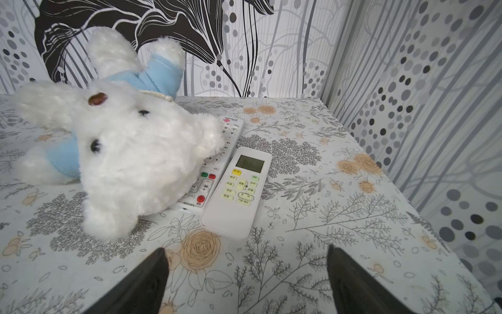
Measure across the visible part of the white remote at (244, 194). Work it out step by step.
True size ≈ 5.3 cm
Endpoints: (217, 185), (259, 199)
Apparent size = √((259 − 217)² + (199 − 185)²) = 44 px
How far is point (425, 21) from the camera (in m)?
0.27
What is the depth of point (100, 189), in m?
0.15
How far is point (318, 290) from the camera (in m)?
0.16
